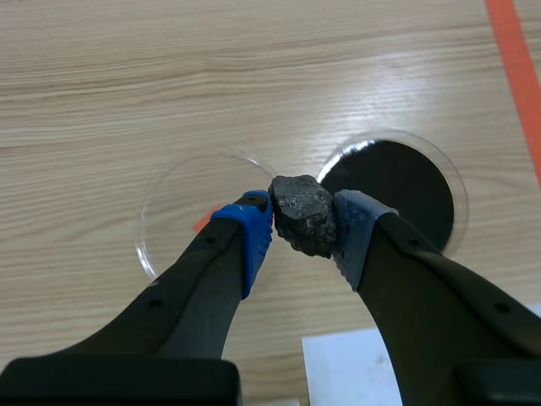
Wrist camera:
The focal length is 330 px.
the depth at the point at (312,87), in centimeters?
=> 21.9 cm
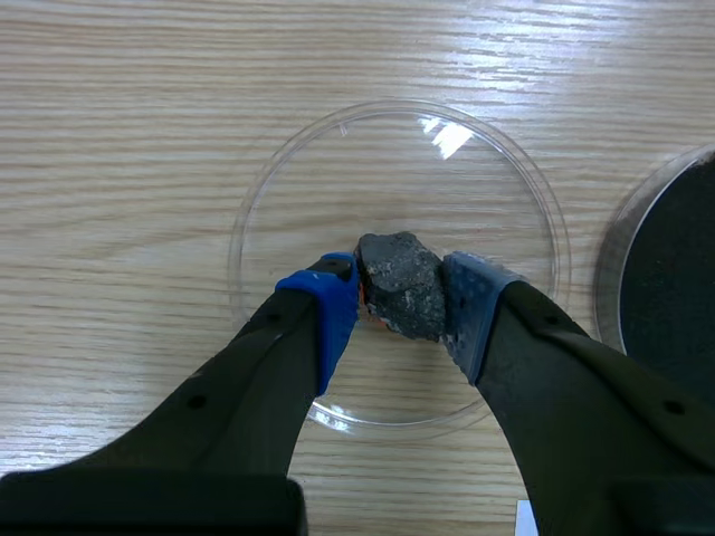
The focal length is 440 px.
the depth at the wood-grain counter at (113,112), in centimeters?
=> 12.4 cm
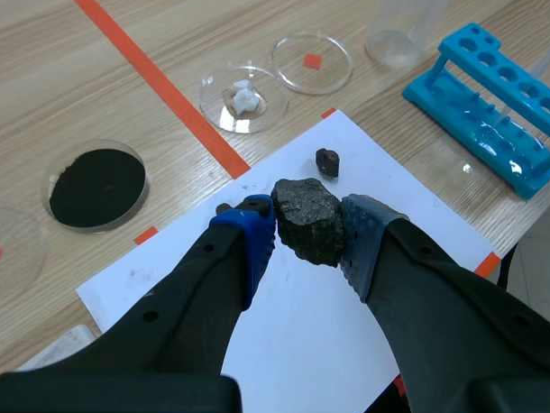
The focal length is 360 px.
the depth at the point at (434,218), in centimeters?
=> 32.6 cm
